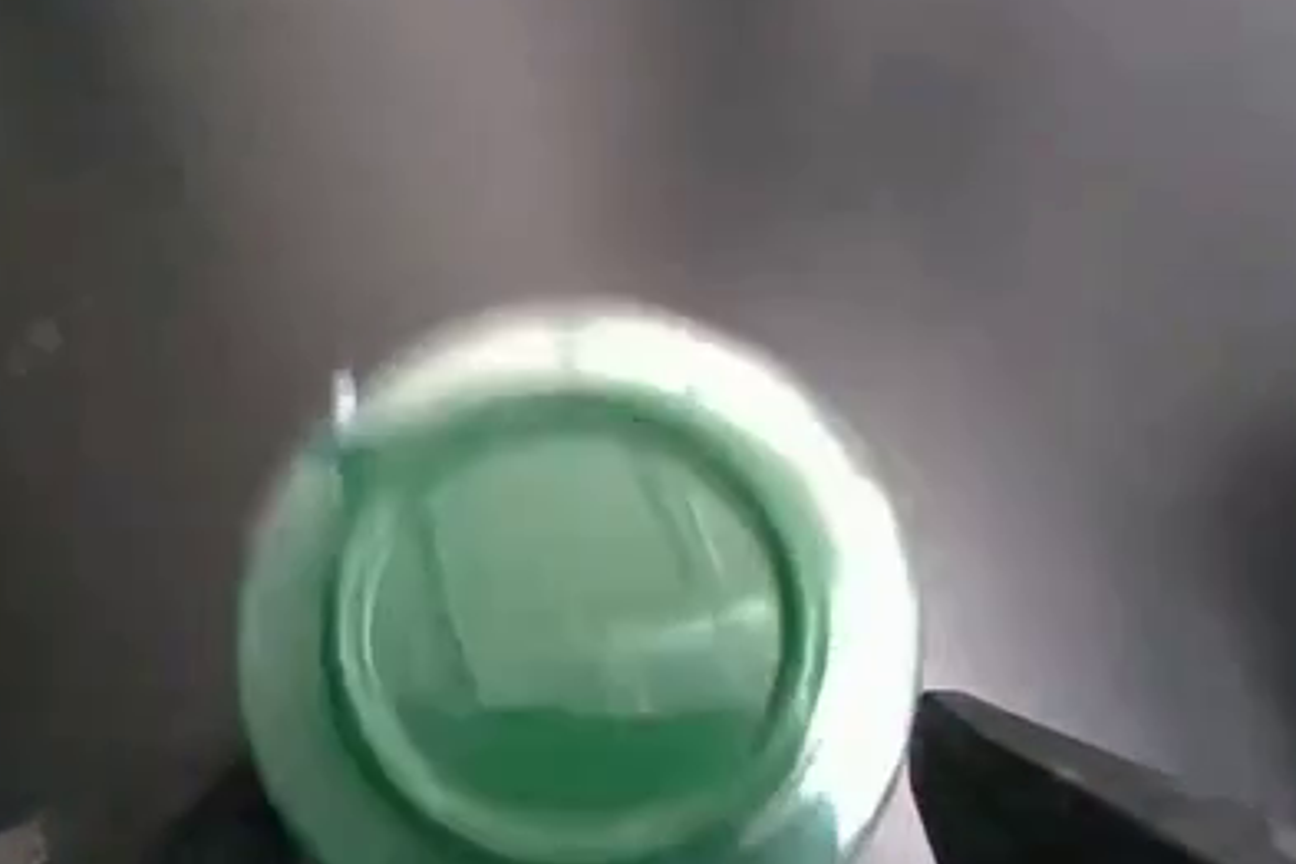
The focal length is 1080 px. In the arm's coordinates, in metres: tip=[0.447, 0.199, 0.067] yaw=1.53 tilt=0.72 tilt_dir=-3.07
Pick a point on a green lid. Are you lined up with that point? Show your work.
Green lid: pixel (578, 644)
Going straight down, the gripper lands at: (616, 732)
Error right in the picture ≈ -0.003 m
Error up in the picture ≈ -0.001 m
Picture right, in the arm's axes = (cos(yaw), sin(yaw)) = (cos(1.53), sin(1.53)) = (0.041, 0.999)
Picture up, in the arm's axes = (-sin(yaw), cos(yaw)) = (-0.999, 0.041)
Move = error right × picture right + error up × picture up = -0.003 × (0.041, 0.999) + (-0.001) × (-0.999, 0.041) = (0.001, -0.003) m
New position = tip + move = (0.447, 0.199) + (0.001, -0.003) = (0.448, 0.196) m
Length of the move = √(0.001² + (-0.003)²) = 0.003 m
Lined up (within 0.02 m)? 0.003 < 0.02, so yes
